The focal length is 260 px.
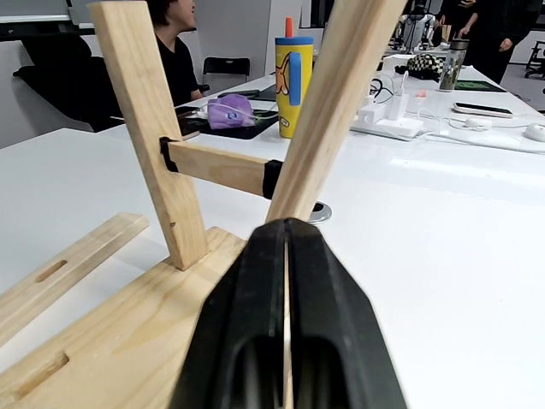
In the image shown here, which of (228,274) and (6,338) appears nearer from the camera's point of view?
(228,274)

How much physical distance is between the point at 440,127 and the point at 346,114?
2.102 feet

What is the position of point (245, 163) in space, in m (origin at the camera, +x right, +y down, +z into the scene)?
(-0.018, -0.027, 0.171)

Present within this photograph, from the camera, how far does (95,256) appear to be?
28.7cm

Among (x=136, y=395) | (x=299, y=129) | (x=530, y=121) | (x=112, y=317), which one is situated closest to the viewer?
(x=299, y=129)

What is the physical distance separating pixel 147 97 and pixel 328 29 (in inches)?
6.09

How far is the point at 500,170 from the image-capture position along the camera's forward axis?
0.444 meters

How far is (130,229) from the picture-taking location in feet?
1.064

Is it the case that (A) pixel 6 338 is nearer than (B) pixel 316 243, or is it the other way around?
(B) pixel 316 243

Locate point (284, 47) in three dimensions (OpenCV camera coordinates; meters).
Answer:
(0.025, -0.320, 0.547)

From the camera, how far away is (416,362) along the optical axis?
19.1 cm

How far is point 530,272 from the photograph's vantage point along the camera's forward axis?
258 mm

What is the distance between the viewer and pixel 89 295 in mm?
253

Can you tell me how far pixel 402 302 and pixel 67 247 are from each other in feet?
1.162

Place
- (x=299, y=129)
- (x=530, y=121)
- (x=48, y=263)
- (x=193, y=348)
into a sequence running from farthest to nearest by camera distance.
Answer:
(x=530, y=121) → (x=48, y=263) → (x=299, y=129) → (x=193, y=348)

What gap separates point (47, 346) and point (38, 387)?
0.100 ft

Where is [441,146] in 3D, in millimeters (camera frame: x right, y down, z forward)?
(349, -119, 540)

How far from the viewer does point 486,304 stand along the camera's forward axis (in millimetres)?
230

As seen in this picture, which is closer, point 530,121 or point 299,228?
point 299,228

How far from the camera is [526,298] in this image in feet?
0.762

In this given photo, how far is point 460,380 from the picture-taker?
17.9cm

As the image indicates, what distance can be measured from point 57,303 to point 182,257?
0.128 meters
